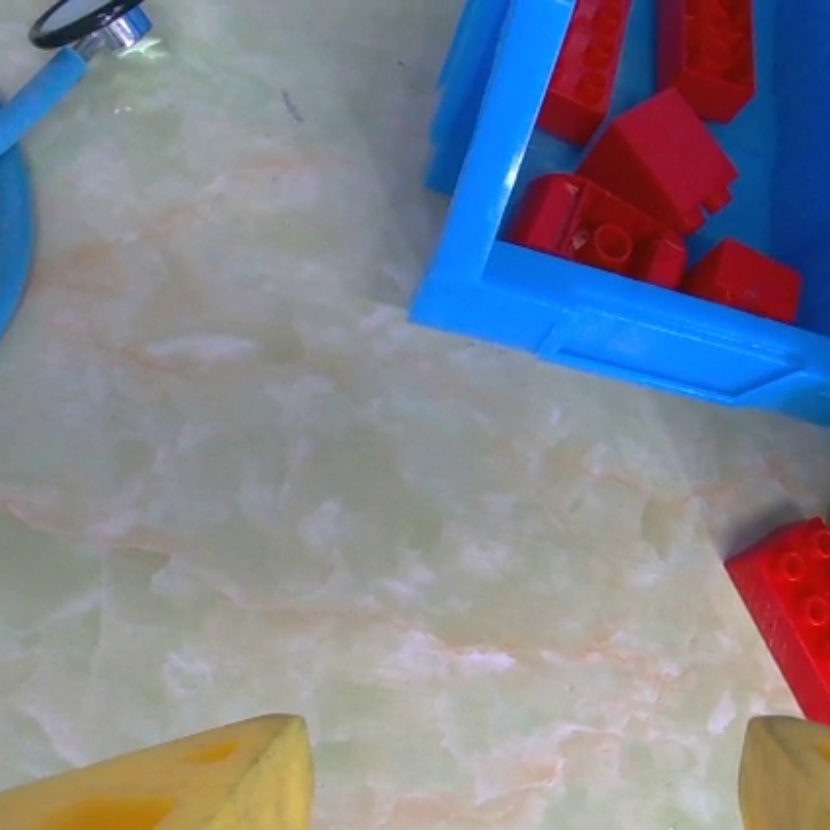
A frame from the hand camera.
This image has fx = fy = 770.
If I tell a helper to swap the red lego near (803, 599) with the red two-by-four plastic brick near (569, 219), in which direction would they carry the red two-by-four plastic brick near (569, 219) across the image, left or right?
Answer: right
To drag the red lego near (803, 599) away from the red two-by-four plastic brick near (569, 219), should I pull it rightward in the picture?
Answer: yes
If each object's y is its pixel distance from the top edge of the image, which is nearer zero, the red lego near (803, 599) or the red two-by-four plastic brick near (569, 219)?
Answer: the red two-by-four plastic brick
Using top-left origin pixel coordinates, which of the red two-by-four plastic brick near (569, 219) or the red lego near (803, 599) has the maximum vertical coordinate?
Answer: the red lego
